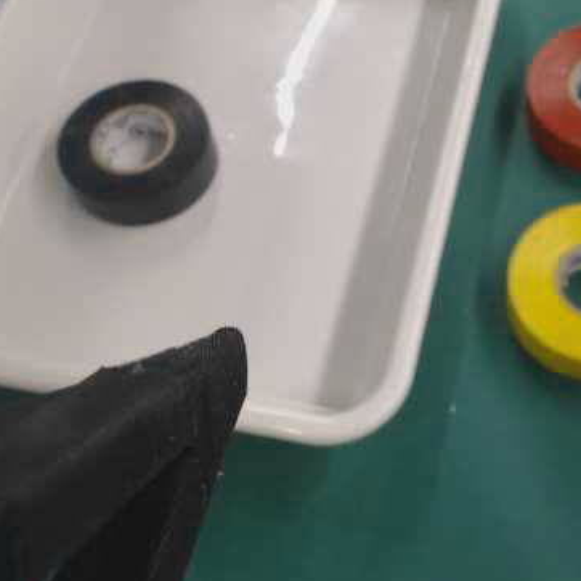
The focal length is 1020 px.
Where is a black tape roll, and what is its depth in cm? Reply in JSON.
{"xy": [135, 145], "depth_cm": 46.0}
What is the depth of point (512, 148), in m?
0.470
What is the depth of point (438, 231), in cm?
40.3
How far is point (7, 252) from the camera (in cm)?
44.5
